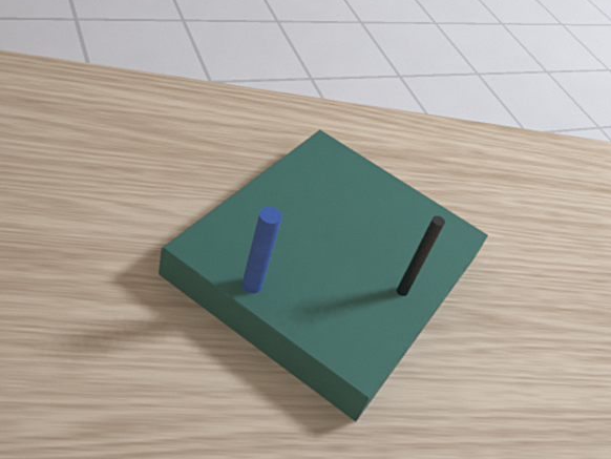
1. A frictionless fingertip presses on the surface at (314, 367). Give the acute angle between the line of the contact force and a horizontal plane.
1 degree.
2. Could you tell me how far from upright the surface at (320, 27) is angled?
90 degrees.
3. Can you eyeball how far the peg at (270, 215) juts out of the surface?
37 mm.
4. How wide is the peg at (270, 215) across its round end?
7 mm.
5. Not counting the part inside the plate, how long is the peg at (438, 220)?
40 mm.
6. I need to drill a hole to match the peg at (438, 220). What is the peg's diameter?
5 mm.
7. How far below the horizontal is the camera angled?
45 degrees.
